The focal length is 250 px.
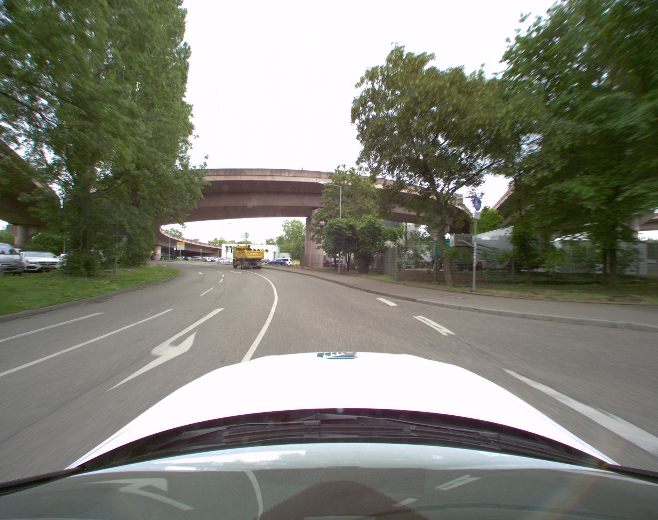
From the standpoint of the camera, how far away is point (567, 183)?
29.7ft

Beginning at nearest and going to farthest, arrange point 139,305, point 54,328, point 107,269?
point 54,328 → point 139,305 → point 107,269

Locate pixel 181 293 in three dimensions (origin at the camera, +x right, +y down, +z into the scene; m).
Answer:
(-7.13, 1.63, 11.53)

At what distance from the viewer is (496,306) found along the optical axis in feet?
23.1

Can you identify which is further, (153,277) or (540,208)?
(153,277)

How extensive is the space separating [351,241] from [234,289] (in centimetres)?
1389

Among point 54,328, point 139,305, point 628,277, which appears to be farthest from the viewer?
point 628,277

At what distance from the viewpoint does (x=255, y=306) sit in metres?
8.45

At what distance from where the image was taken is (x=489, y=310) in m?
6.72

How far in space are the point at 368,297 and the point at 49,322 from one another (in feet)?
30.9

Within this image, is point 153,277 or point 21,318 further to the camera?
point 153,277

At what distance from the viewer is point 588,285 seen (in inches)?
545

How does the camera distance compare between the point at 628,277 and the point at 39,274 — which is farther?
the point at 628,277

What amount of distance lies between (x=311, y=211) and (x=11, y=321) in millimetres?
34404

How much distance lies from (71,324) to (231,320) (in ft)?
12.5

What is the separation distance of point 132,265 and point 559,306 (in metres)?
28.3

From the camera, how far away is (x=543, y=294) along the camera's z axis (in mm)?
9248

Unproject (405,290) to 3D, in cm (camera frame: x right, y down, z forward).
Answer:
(313, 137, 1071)

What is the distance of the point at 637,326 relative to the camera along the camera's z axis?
17.0ft

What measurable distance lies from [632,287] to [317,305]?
604 inches

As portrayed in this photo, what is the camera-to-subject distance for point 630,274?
58.5 ft

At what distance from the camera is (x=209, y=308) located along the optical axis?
8117 mm

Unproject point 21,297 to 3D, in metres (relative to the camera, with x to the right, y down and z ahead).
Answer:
(-10.88, 1.33, 8.59)
